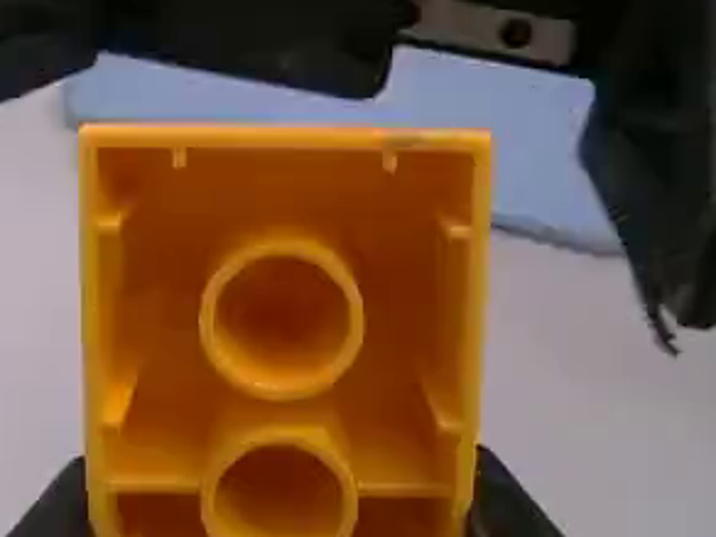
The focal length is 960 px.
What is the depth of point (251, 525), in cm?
8.0
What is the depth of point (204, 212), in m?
0.083
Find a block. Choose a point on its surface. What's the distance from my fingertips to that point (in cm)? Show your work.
Where the fingertips would meet: pixel (280, 504), depth ≈ 9.5 cm
Block: pixel (285, 275), depth ≈ 8.3 cm
Forward = object depth − fingertip depth = 8.3 − 9.5 = -1.2 cm
Right of the fingertips ≈ 0.0 cm
Down from the fingertips ≈ -2.4 cm
Distance = √(forward² + right² + down²) = √((-1.2)² + 0.0² + (-2.4)²) = 2.7 cm
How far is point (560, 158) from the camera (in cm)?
63.1
